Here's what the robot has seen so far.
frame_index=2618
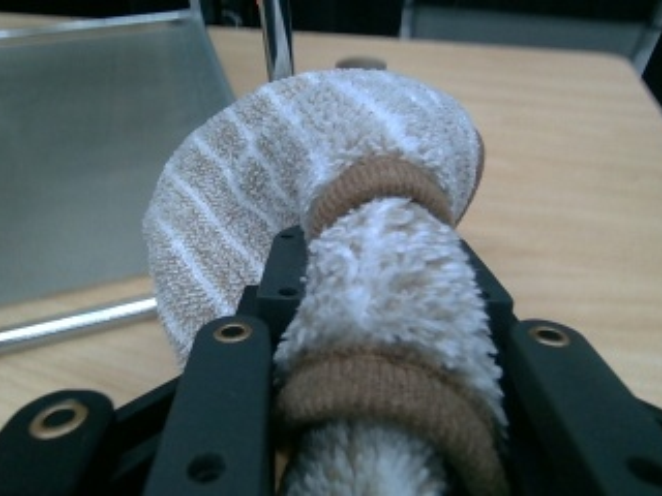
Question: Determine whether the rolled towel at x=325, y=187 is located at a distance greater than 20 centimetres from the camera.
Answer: No.

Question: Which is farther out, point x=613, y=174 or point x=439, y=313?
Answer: Point x=613, y=174, it's more distant.

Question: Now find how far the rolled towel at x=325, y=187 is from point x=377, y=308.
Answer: Close to 3.6 centimetres.

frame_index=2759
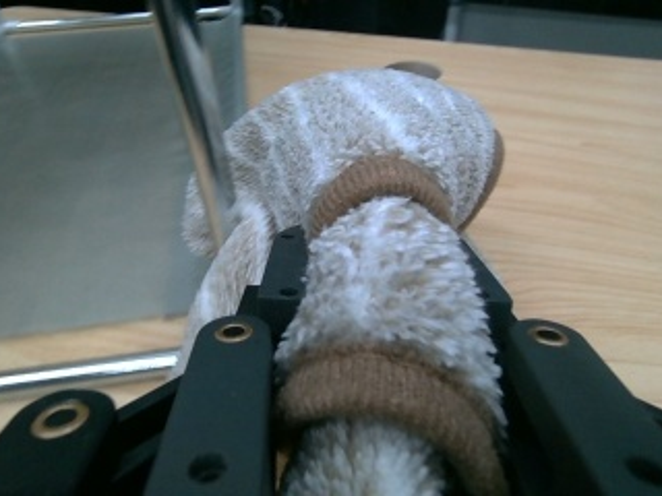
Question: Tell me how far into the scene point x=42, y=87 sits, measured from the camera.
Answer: Close to 37.5 centimetres.

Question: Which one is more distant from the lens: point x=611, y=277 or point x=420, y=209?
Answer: Point x=611, y=277 sits farther back.

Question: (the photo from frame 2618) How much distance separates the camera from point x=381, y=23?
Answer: 156.1 centimetres.

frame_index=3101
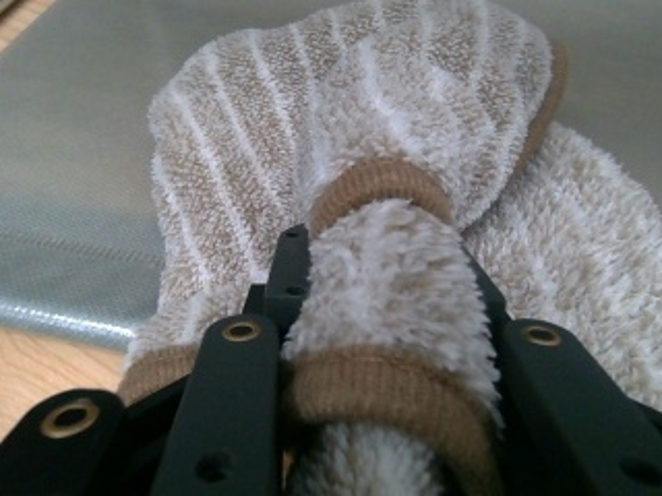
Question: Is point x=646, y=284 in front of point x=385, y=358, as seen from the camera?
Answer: No.

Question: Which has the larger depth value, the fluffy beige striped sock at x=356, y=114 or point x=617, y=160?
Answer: Point x=617, y=160 lies farther out.

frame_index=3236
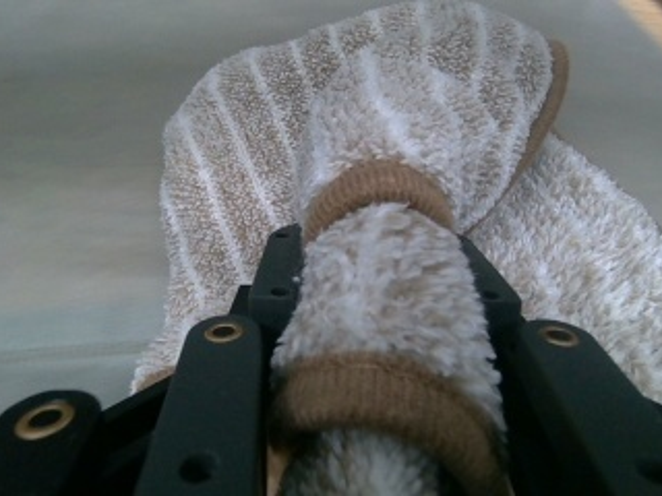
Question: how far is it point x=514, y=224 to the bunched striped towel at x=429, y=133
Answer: It comes to 3.9 centimetres.

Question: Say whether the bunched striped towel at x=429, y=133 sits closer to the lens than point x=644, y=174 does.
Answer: Yes.

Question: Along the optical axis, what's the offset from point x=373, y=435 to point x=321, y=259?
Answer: Looks like 2.2 centimetres.

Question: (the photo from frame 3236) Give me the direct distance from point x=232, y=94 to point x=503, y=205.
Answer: About 8.2 centimetres apart.

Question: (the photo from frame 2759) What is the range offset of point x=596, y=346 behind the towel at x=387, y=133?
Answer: 6.9 centimetres behind.

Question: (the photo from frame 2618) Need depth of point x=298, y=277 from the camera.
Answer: The depth is 9.3 centimetres.

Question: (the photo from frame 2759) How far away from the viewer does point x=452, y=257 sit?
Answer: 7.9 centimetres.

